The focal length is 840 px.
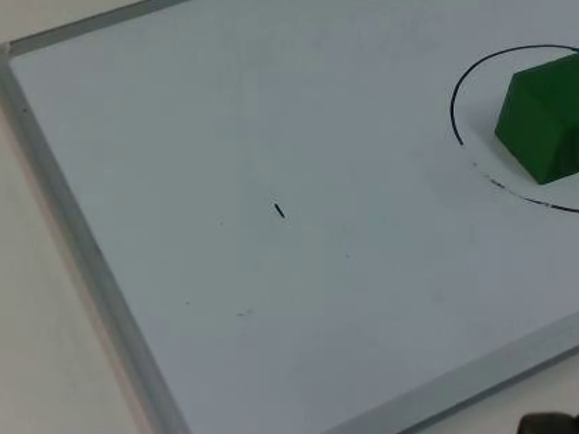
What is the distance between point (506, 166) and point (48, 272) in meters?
0.28

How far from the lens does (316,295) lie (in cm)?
46.5

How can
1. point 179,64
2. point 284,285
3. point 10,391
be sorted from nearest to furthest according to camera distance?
1. point 10,391
2. point 284,285
3. point 179,64

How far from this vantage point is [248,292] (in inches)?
18.32

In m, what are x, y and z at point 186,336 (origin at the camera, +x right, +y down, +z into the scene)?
(-0.055, 0.064, 0.446)

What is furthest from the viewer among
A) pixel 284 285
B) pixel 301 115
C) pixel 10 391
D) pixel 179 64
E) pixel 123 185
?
pixel 179 64

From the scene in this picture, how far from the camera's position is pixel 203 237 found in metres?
0.49

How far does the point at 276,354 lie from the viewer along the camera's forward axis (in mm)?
439

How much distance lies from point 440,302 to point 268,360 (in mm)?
100

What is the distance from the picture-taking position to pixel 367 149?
1.766 feet

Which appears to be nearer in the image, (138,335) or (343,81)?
(138,335)

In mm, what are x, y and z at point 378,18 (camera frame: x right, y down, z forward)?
(64, -145, 629)

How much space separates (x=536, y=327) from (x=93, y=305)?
23.8 centimetres

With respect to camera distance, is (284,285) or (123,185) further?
(123,185)

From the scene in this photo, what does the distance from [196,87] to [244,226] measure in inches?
5.20

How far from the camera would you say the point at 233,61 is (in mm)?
598

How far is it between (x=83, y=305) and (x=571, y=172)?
29.7cm

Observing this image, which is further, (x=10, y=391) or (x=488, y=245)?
(x=488, y=245)

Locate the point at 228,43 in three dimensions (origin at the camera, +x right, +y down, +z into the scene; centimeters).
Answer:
(-4.4, -12.5, 61.3)

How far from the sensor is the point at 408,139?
54.4 cm

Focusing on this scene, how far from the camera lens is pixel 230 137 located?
54.7 centimetres

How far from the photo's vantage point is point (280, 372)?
1.419 ft

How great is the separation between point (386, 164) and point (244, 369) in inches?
6.67
